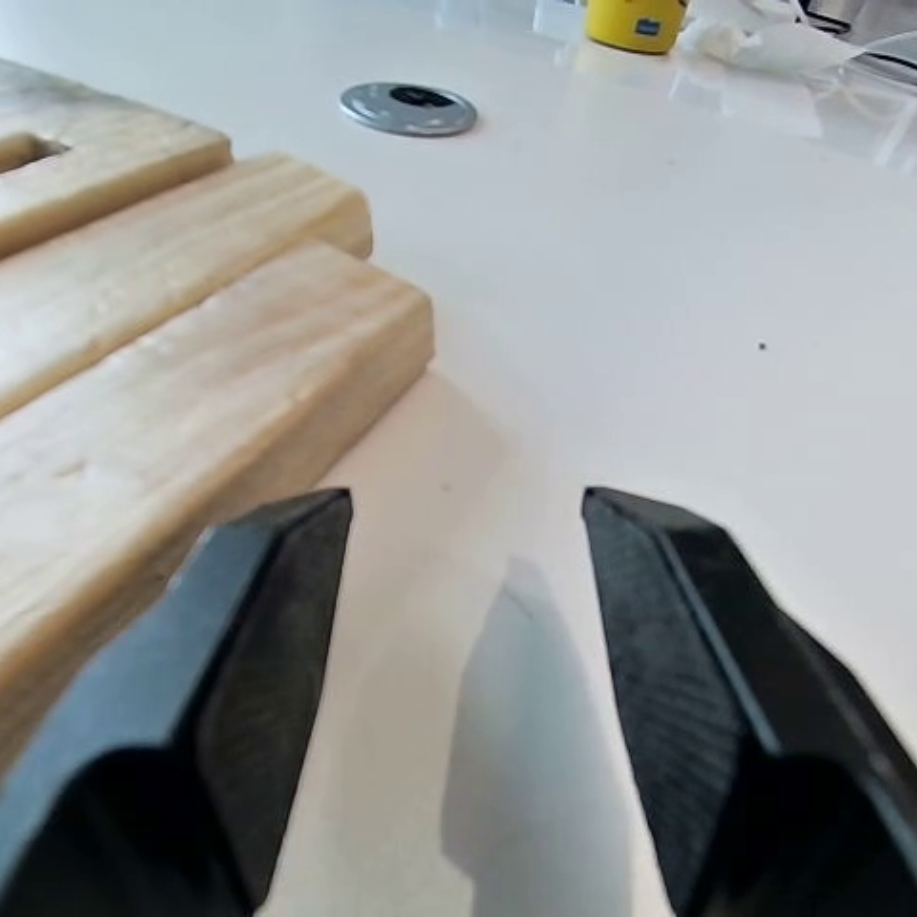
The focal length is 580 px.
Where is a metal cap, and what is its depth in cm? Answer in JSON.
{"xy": [407, 106], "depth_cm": 25.4}
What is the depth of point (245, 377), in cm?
10.1
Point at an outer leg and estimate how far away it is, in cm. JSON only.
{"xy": [157, 421], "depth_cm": 9.2}
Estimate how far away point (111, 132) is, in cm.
14.5
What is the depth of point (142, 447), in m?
0.088
